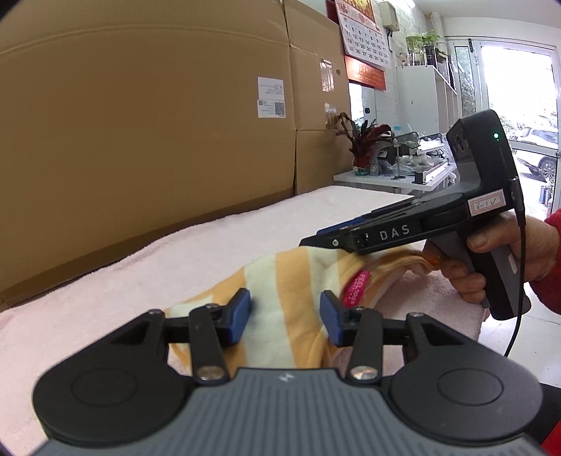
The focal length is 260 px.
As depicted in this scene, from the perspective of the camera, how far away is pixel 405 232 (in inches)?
6.22

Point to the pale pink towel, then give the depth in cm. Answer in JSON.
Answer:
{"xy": [175, 252], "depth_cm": 34.9}

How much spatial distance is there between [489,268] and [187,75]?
483mm

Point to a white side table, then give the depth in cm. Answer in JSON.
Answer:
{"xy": [392, 183], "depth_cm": 63.6}

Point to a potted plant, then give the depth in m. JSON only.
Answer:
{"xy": [364, 147], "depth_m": 0.696}

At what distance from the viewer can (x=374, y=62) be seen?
82.5cm

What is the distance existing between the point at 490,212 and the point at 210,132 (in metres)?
0.433

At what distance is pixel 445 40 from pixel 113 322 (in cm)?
260.1

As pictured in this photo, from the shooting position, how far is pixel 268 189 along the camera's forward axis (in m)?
0.571

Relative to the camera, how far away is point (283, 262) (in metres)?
0.153

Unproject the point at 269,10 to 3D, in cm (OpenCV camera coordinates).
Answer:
(-4.4, -51.0, 43.6)

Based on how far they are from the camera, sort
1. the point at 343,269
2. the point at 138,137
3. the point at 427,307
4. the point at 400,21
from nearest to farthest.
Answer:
the point at 343,269 → the point at 427,307 → the point at 138,137 → the point at 400,21

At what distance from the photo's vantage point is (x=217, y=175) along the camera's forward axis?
466 millimetres

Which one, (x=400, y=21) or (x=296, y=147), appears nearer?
(x=296, y=147)

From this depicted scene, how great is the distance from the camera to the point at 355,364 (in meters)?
0.062

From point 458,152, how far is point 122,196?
1.408 ft

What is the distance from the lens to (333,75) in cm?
66.3

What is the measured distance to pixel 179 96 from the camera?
1.195ft

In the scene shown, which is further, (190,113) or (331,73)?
(331,73)

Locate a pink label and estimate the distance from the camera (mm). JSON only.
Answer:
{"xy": [357, 286], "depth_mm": 163}

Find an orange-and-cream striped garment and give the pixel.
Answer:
(281,281)

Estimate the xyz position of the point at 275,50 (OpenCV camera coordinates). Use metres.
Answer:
(-0.030, -0.402, 0.472)
